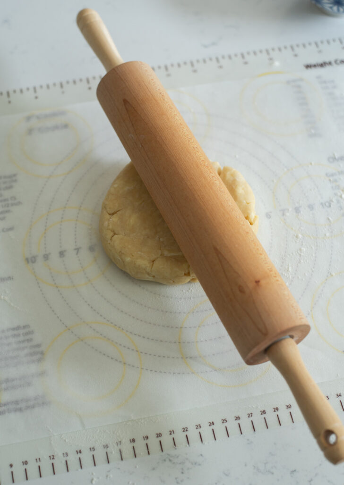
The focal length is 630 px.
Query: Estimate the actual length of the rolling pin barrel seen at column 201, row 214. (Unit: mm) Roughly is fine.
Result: 247
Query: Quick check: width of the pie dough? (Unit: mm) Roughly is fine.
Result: 139
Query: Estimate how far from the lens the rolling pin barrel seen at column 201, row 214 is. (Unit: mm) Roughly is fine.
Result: 492
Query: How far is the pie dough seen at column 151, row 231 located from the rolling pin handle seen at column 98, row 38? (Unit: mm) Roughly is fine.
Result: 196
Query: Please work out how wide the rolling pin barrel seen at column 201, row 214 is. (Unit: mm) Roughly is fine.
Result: 53
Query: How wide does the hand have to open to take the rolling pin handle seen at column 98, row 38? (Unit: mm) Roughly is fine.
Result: 22
